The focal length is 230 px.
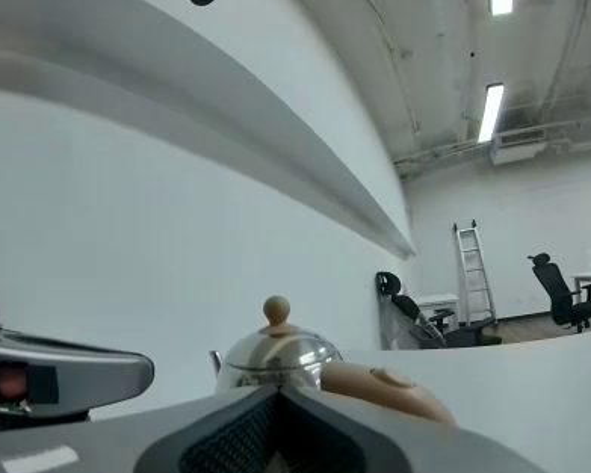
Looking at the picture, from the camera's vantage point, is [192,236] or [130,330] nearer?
[130,330]

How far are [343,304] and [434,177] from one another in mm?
4370

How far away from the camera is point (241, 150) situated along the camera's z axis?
0.655 meters

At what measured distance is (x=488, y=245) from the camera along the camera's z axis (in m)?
3.395

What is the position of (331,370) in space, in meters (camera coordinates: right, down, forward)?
(0.026, 0.093, 0.140)

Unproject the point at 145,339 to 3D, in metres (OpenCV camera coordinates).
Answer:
(-0.251, 0.164, 0.311)

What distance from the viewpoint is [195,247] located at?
0.450 m

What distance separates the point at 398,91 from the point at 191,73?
287.4 centimetres

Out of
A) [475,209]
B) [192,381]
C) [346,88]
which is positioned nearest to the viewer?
[192,381]

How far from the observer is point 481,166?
370.2 cm

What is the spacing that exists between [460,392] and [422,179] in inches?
190.34

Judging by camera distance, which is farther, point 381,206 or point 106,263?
point 381,206

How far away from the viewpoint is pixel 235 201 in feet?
1.920

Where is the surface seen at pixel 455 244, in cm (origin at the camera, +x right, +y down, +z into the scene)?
(294.8, 5.5, 375.5)

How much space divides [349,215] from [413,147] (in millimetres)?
3037

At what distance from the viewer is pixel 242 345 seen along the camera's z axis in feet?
0.549

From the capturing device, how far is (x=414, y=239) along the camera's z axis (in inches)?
166.35

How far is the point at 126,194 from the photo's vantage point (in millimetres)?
352

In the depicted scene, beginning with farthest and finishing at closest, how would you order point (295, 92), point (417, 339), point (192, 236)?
point (417, 339), point (295, 92), point (192, 236)

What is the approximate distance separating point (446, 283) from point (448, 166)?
7.486ft

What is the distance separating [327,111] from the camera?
937 millimetres

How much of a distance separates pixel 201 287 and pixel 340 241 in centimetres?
84.4

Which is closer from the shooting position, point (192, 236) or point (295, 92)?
point (192, 236)
